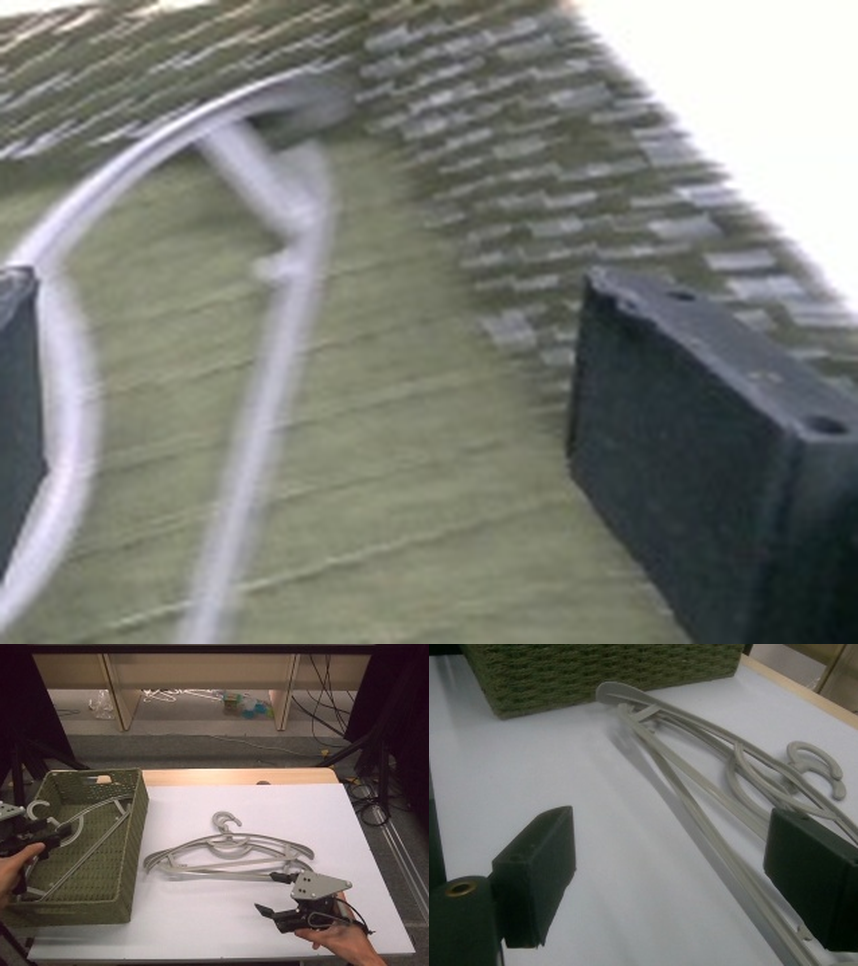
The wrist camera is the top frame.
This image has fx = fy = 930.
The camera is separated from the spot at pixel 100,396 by 28.5 centimetres.
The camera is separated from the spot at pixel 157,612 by 24.9 centimetres.
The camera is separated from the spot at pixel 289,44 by 34.7 centimetres.
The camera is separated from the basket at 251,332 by 31.3 centimetres.
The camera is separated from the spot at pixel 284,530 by 27.1 centimetres.
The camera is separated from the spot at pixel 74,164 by 34.1 centimetres.
